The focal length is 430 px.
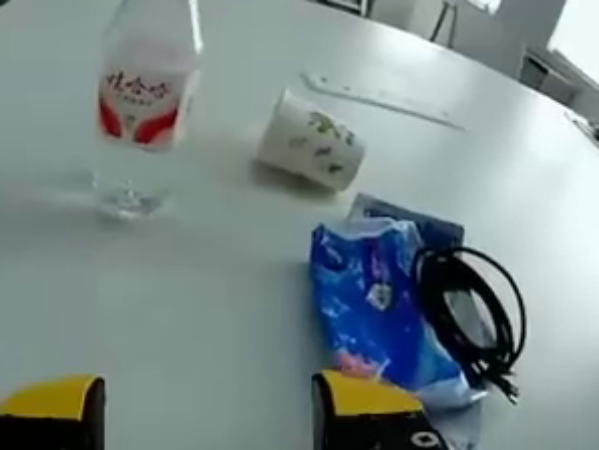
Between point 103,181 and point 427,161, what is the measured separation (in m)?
0.372

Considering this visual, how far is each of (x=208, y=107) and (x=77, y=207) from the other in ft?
0.635

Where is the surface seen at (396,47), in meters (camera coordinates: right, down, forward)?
(0.241, -0.402, 0.911)

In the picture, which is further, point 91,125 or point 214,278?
point 91,125

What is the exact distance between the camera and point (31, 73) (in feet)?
1.103

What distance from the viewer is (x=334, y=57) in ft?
2.185

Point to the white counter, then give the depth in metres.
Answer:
(157, 318), 0.214 metres

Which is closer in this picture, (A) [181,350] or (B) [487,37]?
(A) [181,350]

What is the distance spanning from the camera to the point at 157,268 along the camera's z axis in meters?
0.238

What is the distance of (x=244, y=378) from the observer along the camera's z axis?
20.9cm

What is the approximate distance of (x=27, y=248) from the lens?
0.208 m

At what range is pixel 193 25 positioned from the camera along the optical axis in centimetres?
19.3

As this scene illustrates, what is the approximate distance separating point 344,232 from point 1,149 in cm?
25.6

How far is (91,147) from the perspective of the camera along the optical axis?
29.2 cm

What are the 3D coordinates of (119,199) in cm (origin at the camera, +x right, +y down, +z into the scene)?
(-11.0, -1.5, 24.5)

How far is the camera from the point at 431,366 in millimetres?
217

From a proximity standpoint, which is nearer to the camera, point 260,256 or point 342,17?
point 260,256

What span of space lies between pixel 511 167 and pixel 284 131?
1.468 ft
